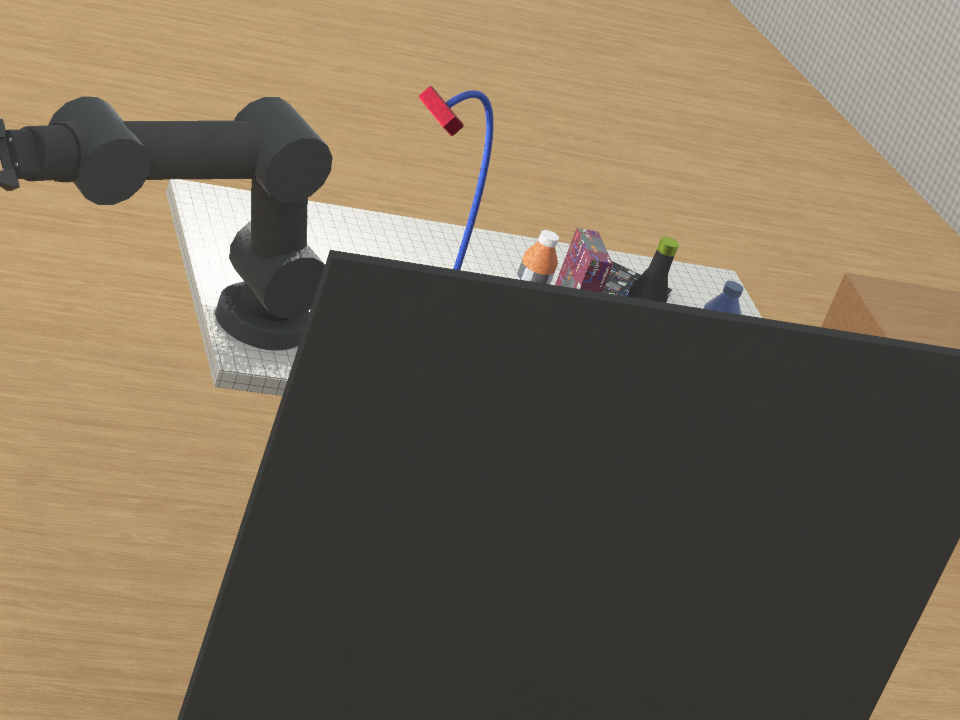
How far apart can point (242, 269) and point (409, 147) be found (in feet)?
9.604

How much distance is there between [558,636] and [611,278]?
0.831m

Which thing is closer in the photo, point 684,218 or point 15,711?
point 15,711

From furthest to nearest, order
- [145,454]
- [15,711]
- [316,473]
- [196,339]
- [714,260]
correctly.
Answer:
1. [714,260]
2. [196,339]
3. [145,454]
4. [15,711]
5. [316,473]

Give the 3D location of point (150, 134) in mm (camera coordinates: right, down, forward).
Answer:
(-449, -307, 3388)

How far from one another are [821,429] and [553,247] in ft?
2.220

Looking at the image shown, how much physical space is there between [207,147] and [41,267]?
6.822ft

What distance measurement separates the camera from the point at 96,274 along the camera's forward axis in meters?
5.453

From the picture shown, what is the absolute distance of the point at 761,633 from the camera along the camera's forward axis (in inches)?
140.91

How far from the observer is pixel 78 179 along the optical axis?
3.338m

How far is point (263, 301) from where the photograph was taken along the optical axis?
11.686ft

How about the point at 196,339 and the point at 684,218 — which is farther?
the point at 684,218

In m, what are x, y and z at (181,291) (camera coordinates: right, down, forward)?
(-0.661, -0.152, 5.505)

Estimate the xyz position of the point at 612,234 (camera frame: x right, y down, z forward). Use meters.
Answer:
(0.343, -0.325, 6.432)

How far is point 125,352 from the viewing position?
522.0cm

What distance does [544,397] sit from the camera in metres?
3.251

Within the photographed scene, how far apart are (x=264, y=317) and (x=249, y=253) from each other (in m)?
0.098

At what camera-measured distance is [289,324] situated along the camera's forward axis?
3624 millimetres

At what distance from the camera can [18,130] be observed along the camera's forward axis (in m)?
3.275

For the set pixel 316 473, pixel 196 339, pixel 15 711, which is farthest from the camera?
pixel 196 339

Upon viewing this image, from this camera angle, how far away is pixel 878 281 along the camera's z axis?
5805 millimetres

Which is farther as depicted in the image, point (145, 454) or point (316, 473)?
point (145, 454)

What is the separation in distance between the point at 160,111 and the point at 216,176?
9.304 ft
